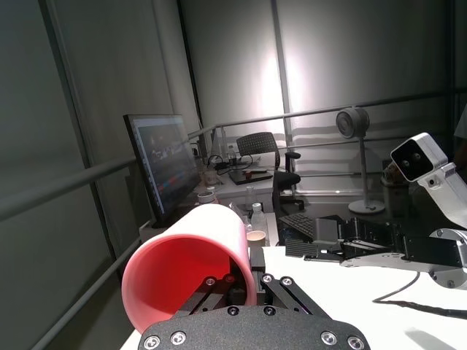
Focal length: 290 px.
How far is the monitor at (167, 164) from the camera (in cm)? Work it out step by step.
True span ≈ 35.6 cm
Opposite edges: (152, 115), (179, 202)
Apparent span = sqrt((179 - 152)^2 + (202 - 115)^2) = 91 px
Distance = focal length * true span / apparent span = 290 * 35.6 / 91 = 113.5 cm
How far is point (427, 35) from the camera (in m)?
2.395
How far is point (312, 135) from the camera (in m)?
2.896
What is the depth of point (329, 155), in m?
2.909
